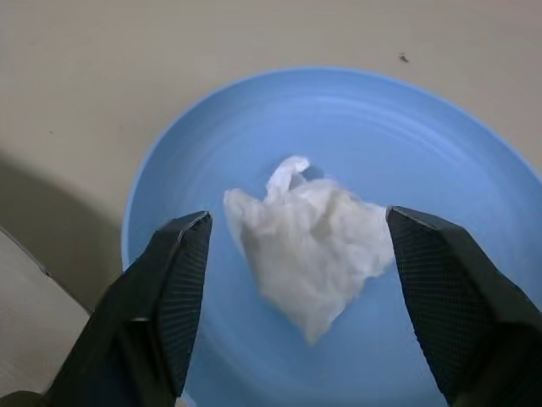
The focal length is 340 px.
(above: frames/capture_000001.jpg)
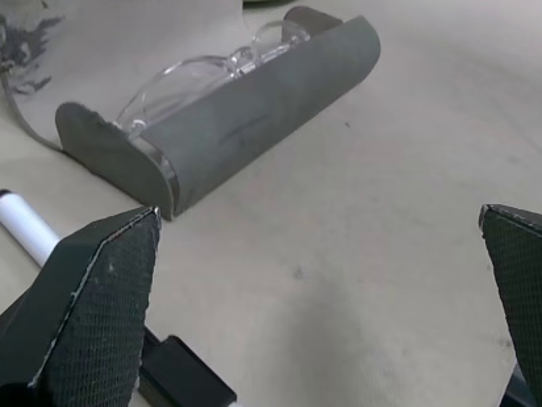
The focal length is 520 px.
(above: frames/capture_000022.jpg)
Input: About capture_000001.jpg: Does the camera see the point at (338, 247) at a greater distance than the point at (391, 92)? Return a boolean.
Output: false
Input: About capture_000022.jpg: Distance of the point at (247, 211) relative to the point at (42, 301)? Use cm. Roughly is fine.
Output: approximately 11 centimeters
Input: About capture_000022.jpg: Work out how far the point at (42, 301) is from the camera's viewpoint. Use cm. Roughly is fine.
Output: approximately 7 centimeters
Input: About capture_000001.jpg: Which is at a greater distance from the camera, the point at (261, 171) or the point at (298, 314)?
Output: the point at (261, 171)
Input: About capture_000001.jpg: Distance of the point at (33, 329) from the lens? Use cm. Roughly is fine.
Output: approximately 13 centimeters
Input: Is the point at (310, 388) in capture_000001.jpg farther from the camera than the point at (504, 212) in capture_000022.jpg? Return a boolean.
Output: true
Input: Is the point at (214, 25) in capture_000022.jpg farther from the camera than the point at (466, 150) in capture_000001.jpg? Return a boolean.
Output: true
